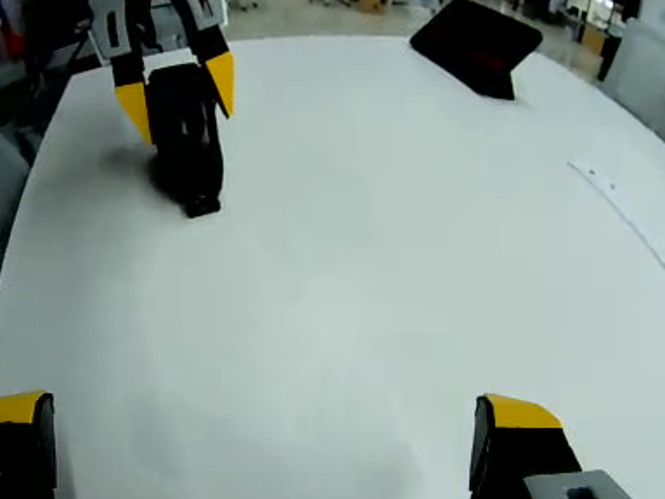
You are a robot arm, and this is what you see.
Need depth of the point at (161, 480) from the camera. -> Approximately 0.129 m.
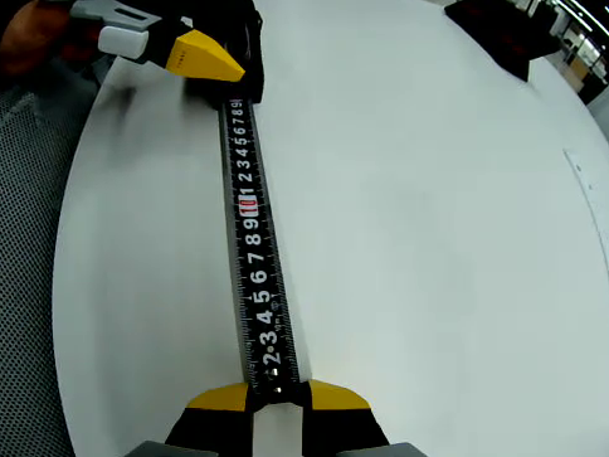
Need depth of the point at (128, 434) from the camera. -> Approximately 0.096 m.
